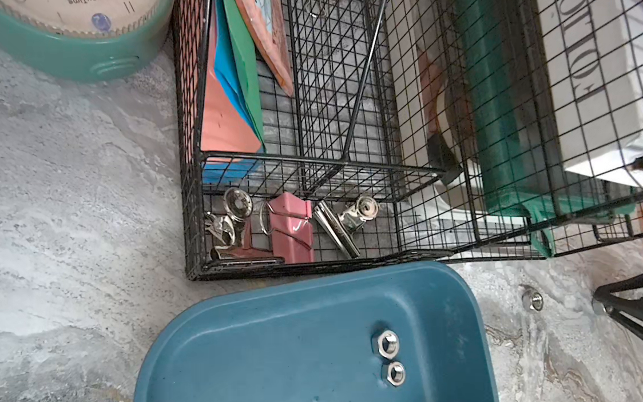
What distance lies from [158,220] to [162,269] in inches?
1.24

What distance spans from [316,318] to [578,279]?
14.05 inches

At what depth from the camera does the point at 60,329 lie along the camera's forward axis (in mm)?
221

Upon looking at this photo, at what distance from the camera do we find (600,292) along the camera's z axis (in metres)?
0.457

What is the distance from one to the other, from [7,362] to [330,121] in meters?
0.269

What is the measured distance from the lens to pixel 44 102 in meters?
0.253

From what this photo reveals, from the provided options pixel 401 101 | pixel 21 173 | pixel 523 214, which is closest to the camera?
pixel 21 173

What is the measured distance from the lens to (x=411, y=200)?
0.340m

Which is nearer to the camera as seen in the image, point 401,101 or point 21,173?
point 21,173

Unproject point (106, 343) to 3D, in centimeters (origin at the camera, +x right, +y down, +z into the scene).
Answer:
(-13.2, 8.2, 22.8)

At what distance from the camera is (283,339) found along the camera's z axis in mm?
272

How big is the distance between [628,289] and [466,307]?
29.4cm

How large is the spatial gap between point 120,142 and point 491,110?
0.248 metres

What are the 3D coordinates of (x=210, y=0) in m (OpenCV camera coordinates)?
(-0.050, -0.083, 0.188)

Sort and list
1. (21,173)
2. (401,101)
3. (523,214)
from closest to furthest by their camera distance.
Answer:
(21,173), (523,214), (401,101)

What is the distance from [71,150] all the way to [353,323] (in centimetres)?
22.5

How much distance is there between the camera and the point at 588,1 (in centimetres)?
21.4

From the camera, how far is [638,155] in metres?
0.194

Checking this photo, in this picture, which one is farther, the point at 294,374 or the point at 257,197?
the point at 257,197

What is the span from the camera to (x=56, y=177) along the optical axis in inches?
9.59

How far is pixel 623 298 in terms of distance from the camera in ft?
1.458

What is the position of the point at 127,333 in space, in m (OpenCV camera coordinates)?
(-0.122, 0.079, 0.235)
